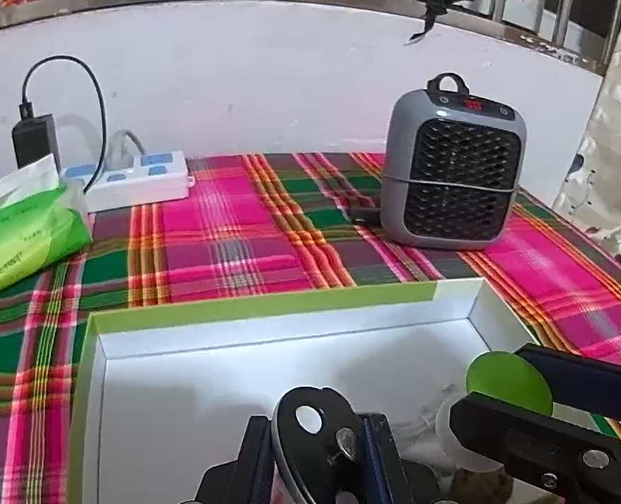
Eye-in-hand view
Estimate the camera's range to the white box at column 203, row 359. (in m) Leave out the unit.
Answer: 0.234
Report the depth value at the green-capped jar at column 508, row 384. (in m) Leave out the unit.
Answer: 0.126
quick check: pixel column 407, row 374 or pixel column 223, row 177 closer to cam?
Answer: pixel column 407, row 374
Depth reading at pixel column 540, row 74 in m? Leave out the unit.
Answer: 0.590
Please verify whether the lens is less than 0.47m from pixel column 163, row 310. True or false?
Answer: true
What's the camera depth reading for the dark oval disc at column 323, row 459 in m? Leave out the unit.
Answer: 0.105
